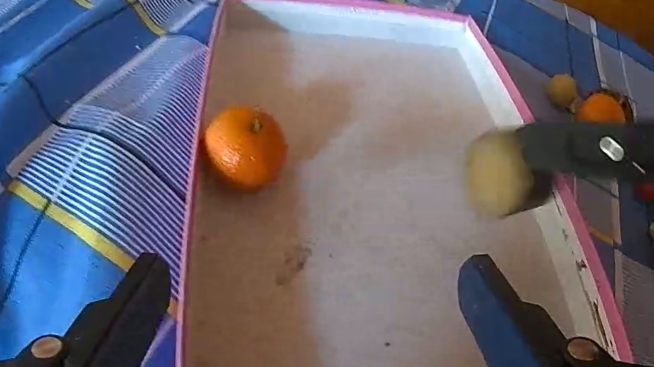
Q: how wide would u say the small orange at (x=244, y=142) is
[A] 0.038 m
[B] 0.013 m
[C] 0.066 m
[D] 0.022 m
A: A
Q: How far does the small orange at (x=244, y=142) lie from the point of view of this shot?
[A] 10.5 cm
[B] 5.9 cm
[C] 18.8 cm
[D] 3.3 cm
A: C
